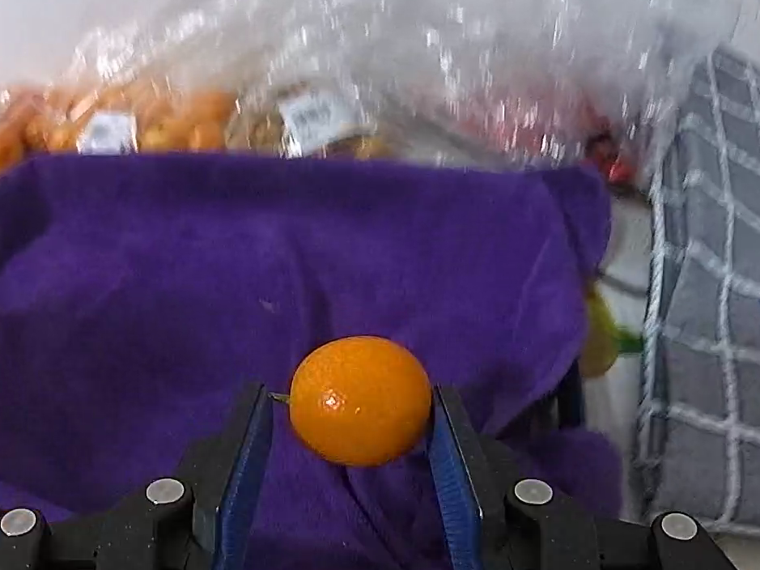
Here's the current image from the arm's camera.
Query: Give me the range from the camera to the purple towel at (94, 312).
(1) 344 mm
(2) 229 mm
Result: (2)
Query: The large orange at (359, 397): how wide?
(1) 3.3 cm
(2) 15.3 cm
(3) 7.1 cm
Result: (1)
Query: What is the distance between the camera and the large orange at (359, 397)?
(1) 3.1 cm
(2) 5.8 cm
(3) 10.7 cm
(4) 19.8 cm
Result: (3)
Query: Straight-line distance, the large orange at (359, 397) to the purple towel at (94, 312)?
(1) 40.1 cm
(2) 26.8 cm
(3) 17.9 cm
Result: (3)
